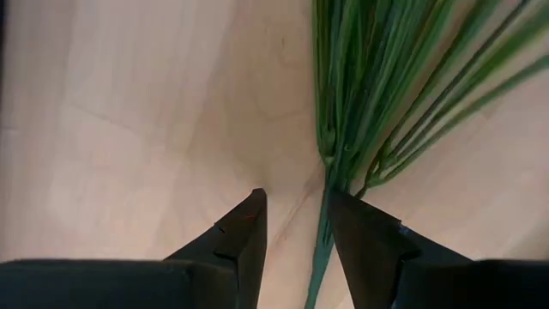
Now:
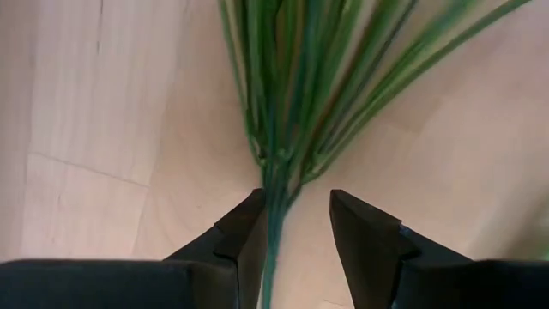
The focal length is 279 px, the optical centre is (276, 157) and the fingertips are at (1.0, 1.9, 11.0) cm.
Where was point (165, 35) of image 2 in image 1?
out of view
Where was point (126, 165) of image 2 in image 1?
[164, 127]
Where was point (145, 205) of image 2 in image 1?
[180, 174]
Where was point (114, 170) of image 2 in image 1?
[150, 132]
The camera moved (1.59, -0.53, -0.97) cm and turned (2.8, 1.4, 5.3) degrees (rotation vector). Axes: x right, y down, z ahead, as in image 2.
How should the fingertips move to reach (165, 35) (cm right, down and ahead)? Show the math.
In image 1: out of view, so can't triangulate
Estimated depth ~ 9.3 cm
Right of the camera = (x - centre x) * depth / focal length = (165 - 276) * 9.3 / 279 = -3.7 cm
Down from the camera = (y - centre y) * depth / focal length = (35 - 157) * 9.3 / 279 = -4.1 cm
From the fingertips = (right, down, depth) - fingertips = (-3.7, -4.1, 9.3) - (1.0, 1.9, 11.0) = (-4.7, -6.0, -1.7) cm
Between the fingers? no
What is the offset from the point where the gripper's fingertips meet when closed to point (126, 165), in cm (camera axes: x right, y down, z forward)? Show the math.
In image 1: (164, 127)
Lens distortion: small
Without the rotation = (164, 127) rotated by (-2.8, -1.4, -5.3) degrees = (155, 151)
Disparity in x = 155 - 126 = 29 px
Pixels from centre = 155 - 276 = -121 px
Depth = (focal length * move right - pixels from centre * move ahead) / disparity = (279 * 1.59 - (-121) * (-0.97)) / 29 = (443.61 - 117.37) / 29 = 326.24 / 29 = 11.2 cm
Right of the camera = (x - centre x) * depth / focal length = (126 - 276) * 11.2 / 279 = -6.0 cm
Down from the camera = (y - centre y) * depth / focal length = (165 - 157) * 11.2 / 279 = 0.3 cm
From the fingertips = (right, down, depth) - fingertips = (-6.0, 0.3, 11.2) - (1.0, 1.9, 11.0) = (-7.0, -1.6, 0.2) cm
Between the fingers? no
